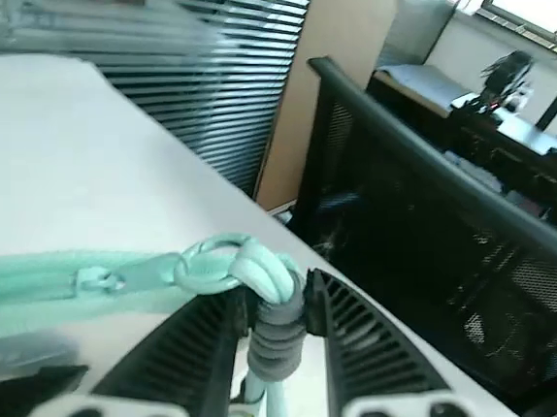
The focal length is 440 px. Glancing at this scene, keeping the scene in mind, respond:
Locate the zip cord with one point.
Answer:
(258,266)

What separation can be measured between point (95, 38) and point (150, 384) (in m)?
0.87

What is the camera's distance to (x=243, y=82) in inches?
47.70

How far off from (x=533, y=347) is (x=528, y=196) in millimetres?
983

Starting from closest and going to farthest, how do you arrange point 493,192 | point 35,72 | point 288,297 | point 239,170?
point 288,297, point 493,192, point 35,72, point 239,170

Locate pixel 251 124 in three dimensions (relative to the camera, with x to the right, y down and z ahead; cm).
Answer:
(-8.2, -25.8, 135.2)

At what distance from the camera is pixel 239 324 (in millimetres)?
110

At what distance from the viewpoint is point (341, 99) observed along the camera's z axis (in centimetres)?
48.8

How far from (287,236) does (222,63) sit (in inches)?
27.79

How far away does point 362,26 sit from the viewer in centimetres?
139.4

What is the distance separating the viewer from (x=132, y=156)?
0.57 metres

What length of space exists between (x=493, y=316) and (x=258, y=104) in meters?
0.97

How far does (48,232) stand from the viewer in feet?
1.37

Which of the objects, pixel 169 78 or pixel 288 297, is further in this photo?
pixel 169 78

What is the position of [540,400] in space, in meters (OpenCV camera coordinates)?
(0.317, 0.232, 0.514)

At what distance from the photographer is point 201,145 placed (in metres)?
1.24

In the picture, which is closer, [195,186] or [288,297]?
[288,297]

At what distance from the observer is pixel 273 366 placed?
0.13 metres
